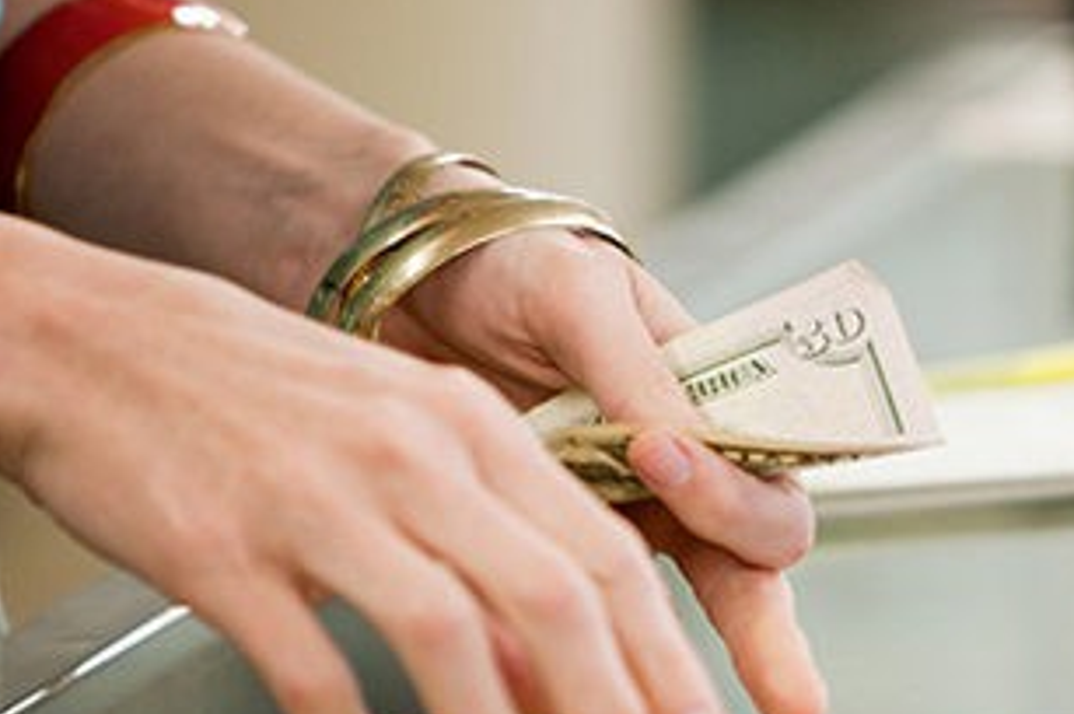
**Question:** Estimate how far from the lens the red elastic bracelet seen at (61, 71) is. (in m)
**Answer:** ~1.3 meters

**Question:** Please report the distance between the lens and the stacked bangle bracelet seen at (435, 236). (in m)
**Answer:** ~1.2 meters

